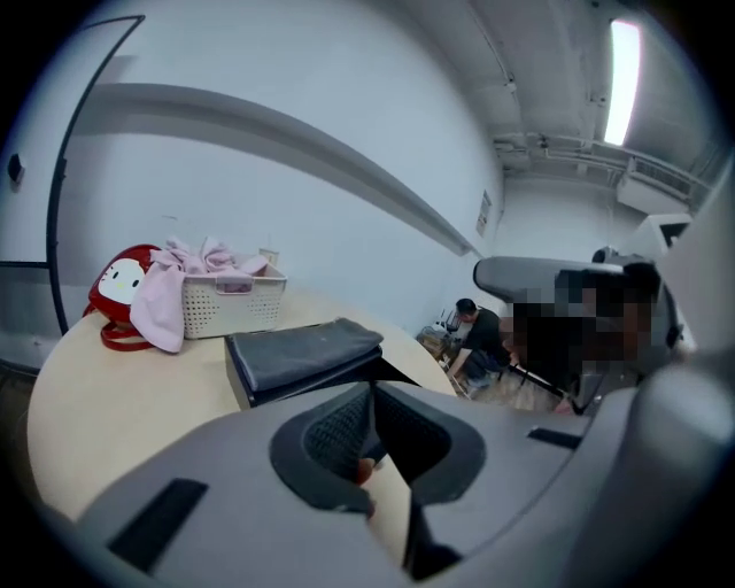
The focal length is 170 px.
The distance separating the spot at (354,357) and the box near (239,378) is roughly 17.3 cm.
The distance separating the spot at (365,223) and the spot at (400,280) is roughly 57.1 cm.
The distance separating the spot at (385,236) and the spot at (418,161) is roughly 54.6 cm.
